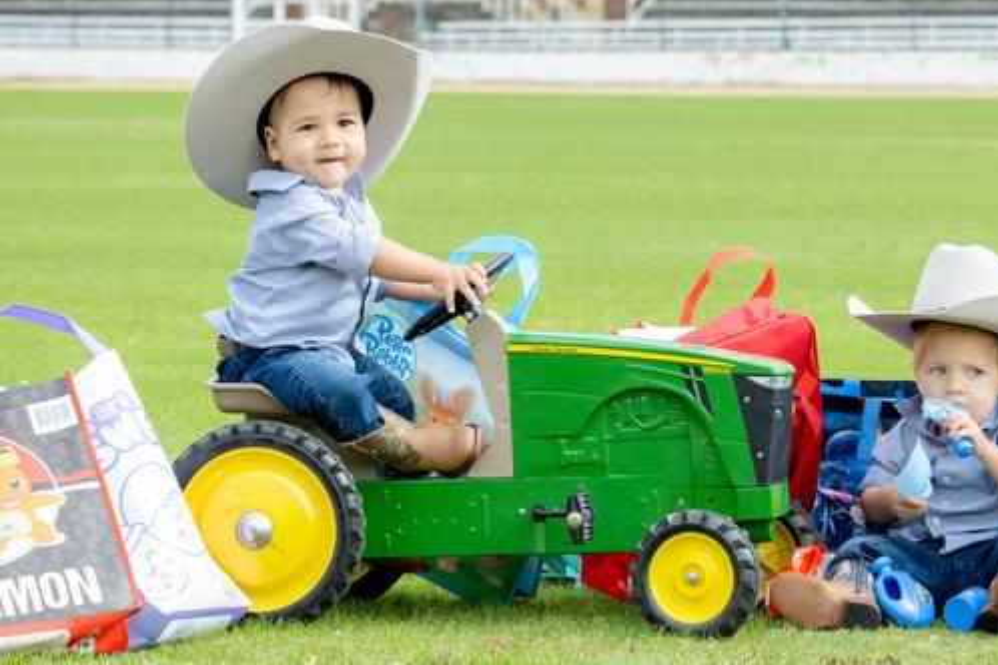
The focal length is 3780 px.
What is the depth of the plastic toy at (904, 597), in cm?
815.5
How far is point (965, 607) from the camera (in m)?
8.03
